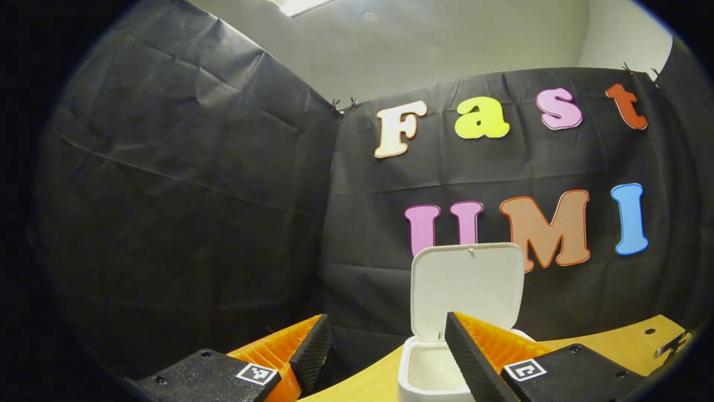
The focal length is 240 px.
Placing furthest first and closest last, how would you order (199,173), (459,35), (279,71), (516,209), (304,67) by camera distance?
(304,67)
(459,35)
(279,71)
(516,209)
(199,173)

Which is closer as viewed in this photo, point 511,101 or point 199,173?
point 199,173

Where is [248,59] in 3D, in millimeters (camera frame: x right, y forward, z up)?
(-404, 628, 559)

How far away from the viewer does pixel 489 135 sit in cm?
77.4

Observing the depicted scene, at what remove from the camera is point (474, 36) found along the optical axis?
4.068 ft

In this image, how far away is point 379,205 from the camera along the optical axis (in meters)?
0.98

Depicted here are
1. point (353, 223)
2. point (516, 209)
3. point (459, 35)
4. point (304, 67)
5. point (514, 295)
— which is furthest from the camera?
point (304, 67)

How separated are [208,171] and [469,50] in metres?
1.95

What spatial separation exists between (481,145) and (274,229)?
2.743ft

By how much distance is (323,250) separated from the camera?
107.9cm

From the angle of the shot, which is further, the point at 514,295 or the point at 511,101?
the point at 511,101

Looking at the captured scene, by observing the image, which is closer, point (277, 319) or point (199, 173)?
point (199, 173)

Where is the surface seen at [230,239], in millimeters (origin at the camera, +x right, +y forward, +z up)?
(-369, 608, -123)

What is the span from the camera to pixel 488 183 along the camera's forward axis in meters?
0.73

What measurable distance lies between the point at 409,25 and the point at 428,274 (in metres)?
1.98

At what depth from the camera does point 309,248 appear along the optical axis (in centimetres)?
94.8

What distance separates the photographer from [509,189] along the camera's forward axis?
26.96 inches

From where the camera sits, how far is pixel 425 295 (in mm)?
322

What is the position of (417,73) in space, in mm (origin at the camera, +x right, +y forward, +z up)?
(453, 1596, 1174)

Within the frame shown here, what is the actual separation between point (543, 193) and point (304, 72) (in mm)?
2286

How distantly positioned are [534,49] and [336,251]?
2095mm

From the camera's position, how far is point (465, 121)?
0.84 metres

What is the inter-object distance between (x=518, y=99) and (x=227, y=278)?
1277 millimetres
